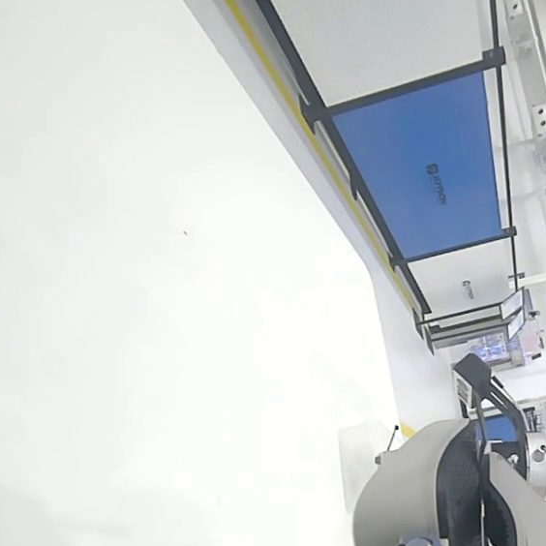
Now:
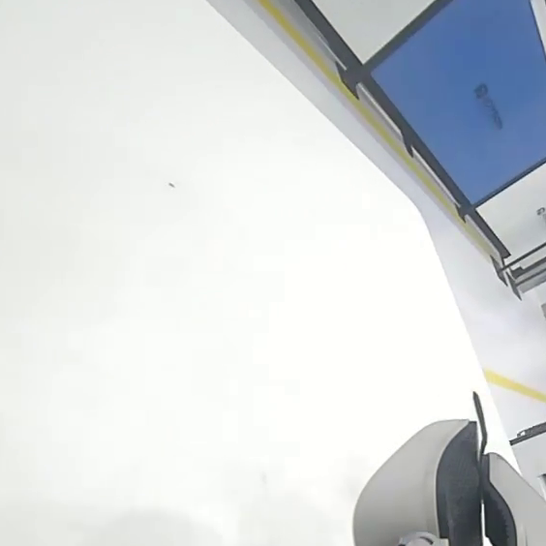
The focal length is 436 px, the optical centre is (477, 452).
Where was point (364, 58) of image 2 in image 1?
[329, 102]
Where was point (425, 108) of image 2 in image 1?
[378, 164]
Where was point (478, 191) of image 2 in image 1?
[413, 249]
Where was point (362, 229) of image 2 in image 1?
[326, 281]
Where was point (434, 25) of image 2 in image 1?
[402, 101]
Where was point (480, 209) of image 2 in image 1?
[411, 265]
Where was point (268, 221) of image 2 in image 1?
[259, 263]
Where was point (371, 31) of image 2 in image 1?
[342, 84]
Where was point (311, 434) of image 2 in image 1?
[265, 454]
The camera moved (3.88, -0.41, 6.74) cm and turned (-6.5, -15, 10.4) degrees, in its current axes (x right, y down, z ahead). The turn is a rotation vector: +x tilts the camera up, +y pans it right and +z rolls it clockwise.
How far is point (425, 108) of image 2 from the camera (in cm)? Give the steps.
Match in image 1: (378, 164)
Lens distortion: small
Without the rotation = (378, 164) rotated by (6.5, 15, -10.4) degrees = (433, 115)
Disparity in x = 433 − 425 = 8 px, too small to triangulate
Depth by eye ≈ 244.8 cm
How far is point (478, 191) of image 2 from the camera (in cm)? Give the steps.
Match in image 1: (413, 249)
Lens distortion: small
Without the rotation = (413, 249) rotated by (6.5, 15, -10.4) degrees = (485, 194)
Disparity in x = 485 − 478 = 7 px, too small to triangulate
Depth by eye ≈ 322.2 cm
